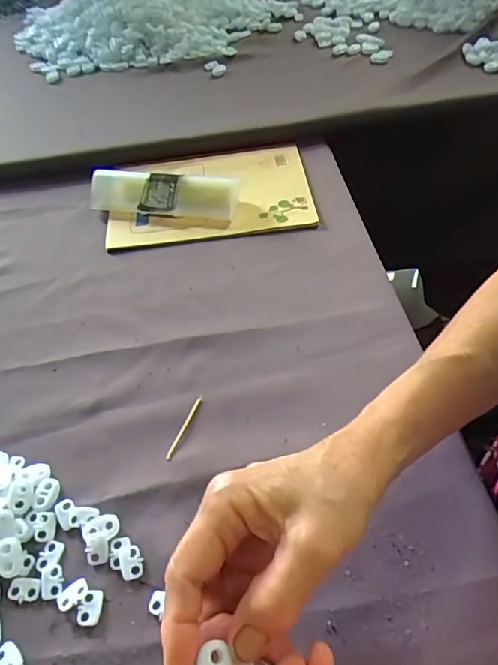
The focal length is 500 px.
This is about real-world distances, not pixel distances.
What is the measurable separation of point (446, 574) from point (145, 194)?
425 mm

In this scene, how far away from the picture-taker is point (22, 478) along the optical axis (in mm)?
340

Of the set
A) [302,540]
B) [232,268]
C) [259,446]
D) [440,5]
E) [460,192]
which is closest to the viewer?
[302,540]

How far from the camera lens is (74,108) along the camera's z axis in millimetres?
707

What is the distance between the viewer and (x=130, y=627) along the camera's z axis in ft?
0.934

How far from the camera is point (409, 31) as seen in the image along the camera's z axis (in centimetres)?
71.4

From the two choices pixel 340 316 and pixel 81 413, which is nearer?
pixel 81 413

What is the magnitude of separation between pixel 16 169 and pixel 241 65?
0.334 m

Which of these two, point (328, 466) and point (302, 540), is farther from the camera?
point (328, 466)

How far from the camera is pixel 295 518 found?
0.217 m

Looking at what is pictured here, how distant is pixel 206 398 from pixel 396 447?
163 mm

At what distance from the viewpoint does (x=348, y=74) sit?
0.663 metres

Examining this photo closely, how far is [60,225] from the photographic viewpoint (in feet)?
1.730

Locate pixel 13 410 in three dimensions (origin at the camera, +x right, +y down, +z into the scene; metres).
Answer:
(-0.179, 0.059, 0.384)

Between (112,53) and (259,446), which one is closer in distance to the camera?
(259,446)

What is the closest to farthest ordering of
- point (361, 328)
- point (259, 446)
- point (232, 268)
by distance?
point (259, 446) → point (361, 328) → point (232, 268)

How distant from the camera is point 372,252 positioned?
45.0 cm

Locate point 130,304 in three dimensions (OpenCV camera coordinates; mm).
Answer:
(-105, -25, 444)

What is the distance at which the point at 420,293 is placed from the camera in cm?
106.5

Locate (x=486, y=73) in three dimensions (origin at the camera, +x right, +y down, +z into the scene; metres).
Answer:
(0.291, -0.316, 0.618)

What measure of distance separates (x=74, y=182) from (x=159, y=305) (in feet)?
0.816

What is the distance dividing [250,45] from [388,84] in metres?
0.229

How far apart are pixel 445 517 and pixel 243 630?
157 mm
